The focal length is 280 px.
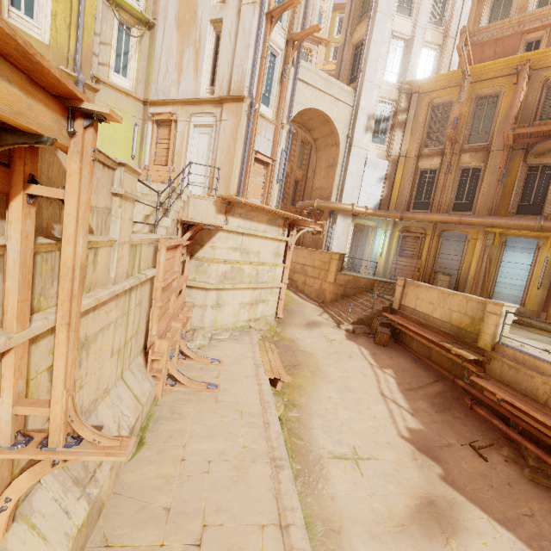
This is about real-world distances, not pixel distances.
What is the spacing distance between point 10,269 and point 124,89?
1542 cm

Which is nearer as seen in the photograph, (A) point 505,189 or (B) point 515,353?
(B) point 515,353

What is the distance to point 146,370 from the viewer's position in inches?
229

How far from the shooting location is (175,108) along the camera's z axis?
1327 cm

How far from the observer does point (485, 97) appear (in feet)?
50.9

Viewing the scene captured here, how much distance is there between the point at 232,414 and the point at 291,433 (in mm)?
1748

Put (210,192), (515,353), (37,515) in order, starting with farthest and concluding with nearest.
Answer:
(210,192)
(515,353)
(37,515)

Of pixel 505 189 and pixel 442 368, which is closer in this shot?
pixel 442 368

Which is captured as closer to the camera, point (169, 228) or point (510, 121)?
point (169, 228)

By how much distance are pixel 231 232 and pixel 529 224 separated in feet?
46.0

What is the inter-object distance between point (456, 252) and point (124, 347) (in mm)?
17584

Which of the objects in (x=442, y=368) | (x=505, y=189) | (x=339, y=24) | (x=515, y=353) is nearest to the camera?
(x=515, y=353)

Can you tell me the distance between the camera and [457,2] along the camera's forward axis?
17.2m

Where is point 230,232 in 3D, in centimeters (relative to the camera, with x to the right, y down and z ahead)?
(-170, -164, 1037)

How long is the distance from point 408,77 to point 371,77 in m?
2.56

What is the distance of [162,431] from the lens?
5.21m

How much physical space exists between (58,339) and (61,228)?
121 centimetres

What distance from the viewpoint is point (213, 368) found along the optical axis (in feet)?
26.0

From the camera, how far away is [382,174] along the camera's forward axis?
1800 centimetres

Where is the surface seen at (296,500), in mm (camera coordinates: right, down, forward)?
(324, 3454, 4227)

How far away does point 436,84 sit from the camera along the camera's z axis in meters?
16.6

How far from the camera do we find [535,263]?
13820 mm

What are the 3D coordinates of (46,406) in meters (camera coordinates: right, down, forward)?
(-1.80, 1.03, 2.17)
